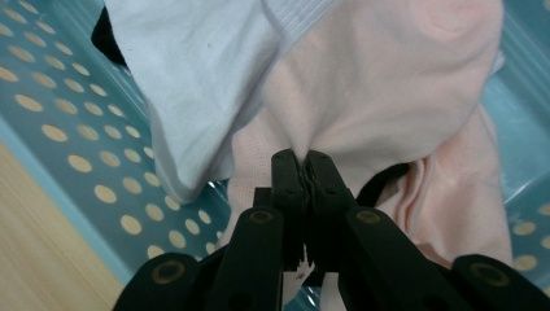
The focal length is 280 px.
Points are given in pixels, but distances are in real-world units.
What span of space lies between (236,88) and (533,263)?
14.8cm

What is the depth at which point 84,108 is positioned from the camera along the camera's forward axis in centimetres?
13.2

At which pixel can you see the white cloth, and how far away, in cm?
[195, 78], 13.7 cm

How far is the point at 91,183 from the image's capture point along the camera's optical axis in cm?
10.3

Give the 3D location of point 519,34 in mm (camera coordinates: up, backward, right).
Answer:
(63, -146, 127)

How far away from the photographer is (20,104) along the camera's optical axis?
10.2 cm

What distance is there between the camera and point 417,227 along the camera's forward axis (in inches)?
5.10

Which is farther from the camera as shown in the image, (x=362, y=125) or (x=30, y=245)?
(x=30, y=245)

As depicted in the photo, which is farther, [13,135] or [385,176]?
[385,176]

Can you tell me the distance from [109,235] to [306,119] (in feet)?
0.256

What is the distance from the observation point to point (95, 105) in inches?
5.51

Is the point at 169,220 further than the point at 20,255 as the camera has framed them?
No

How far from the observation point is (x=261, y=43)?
0.398 ft

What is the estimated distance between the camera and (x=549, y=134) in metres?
0.150

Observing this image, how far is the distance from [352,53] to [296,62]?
2.2cm

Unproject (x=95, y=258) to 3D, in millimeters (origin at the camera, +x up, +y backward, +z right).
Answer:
(-68, -183, -117)

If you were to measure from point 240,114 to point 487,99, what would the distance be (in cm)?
13.3

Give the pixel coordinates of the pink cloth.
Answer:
[362, 115]

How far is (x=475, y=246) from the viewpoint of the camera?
11.2cm

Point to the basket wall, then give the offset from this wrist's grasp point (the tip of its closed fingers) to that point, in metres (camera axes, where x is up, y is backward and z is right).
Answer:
(59, 128), offset (0.017, 0.004, -0.092)
